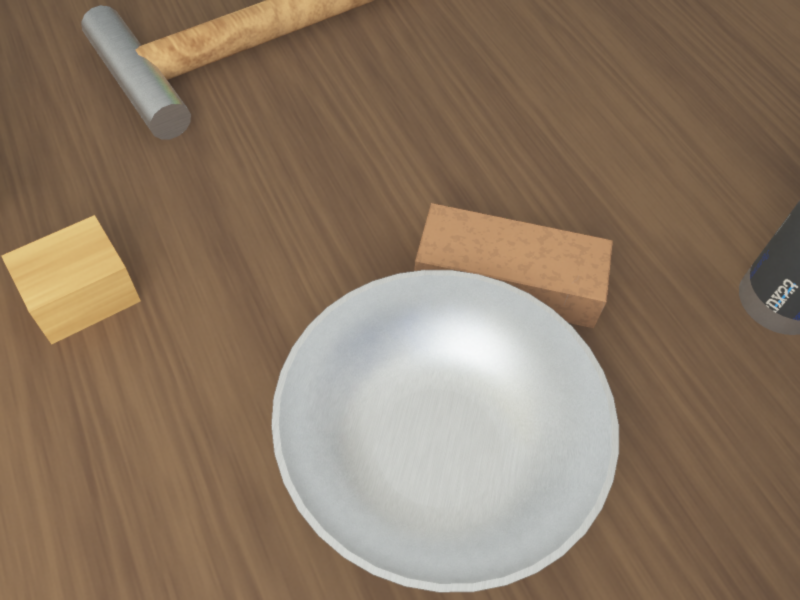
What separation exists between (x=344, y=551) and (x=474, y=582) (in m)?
0.05

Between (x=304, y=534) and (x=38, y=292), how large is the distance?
17.8 cm

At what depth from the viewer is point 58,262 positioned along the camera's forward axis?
0.39 m

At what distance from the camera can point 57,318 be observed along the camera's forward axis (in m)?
0.39

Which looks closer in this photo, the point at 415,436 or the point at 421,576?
the point at 421,576

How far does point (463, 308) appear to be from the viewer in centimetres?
39.0

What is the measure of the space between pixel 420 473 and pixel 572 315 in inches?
4.77

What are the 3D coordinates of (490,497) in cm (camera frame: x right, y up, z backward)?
(4.3, -9.3, -35.9)

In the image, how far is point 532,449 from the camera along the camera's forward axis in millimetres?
370

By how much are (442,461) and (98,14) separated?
371 millimetres

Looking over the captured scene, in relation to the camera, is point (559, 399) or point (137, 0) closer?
point (559, 399)

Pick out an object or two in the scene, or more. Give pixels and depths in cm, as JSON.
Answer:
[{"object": "bowl", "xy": [445, 431], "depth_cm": 37.7}, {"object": "block", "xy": [71, 279], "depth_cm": 38.3}]

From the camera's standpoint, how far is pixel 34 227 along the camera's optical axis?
43.9cm

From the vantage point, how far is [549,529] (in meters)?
0.33

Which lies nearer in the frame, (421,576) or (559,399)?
(421,576)

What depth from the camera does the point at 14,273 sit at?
38.4cm

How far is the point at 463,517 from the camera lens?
353 millimetres

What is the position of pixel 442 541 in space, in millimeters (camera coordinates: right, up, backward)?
(19, -109, -343)
